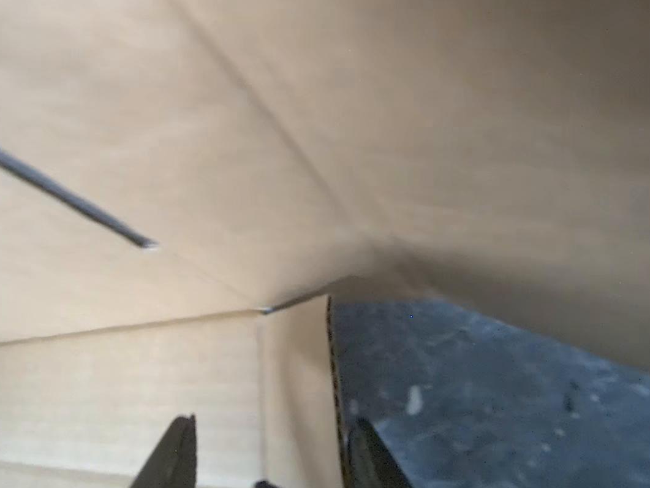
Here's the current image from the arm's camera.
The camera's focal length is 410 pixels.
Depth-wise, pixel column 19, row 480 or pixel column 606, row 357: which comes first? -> Pixel column 606, row 357
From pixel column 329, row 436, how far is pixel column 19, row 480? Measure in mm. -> ~148 millimeters
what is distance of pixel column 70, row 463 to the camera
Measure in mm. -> ~155 millimeters
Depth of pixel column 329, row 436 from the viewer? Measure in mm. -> ~105 millimeters
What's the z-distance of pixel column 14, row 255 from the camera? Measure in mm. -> ~97 millimeters
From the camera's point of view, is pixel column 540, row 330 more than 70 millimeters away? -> Yep
